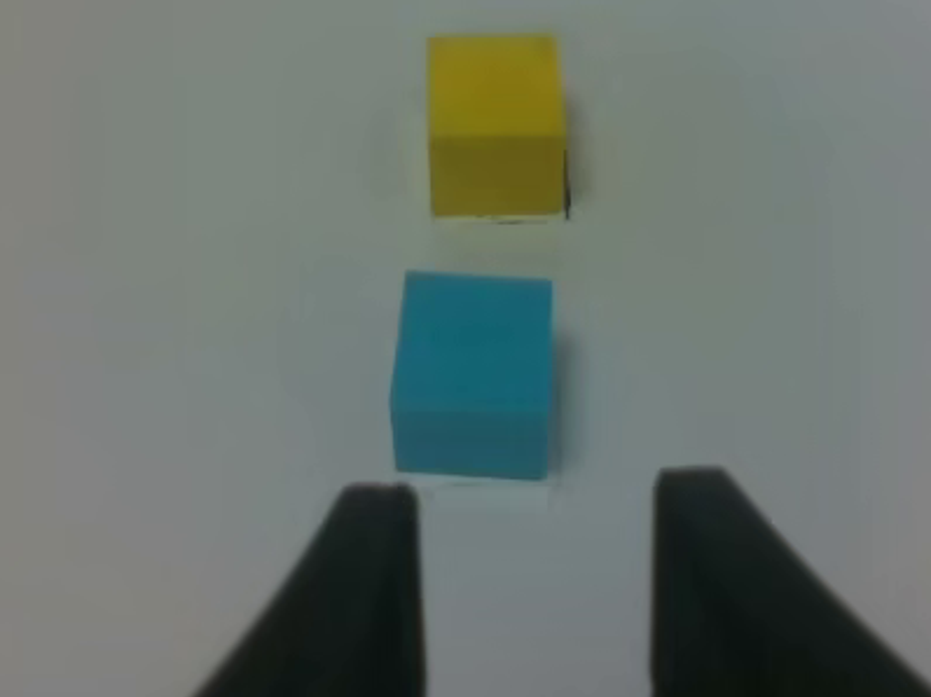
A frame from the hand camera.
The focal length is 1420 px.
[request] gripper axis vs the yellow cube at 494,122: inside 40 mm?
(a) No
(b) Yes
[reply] a
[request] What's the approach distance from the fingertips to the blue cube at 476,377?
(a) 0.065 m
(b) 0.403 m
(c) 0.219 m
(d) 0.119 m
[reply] c
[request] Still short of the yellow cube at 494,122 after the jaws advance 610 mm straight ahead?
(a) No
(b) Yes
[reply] a
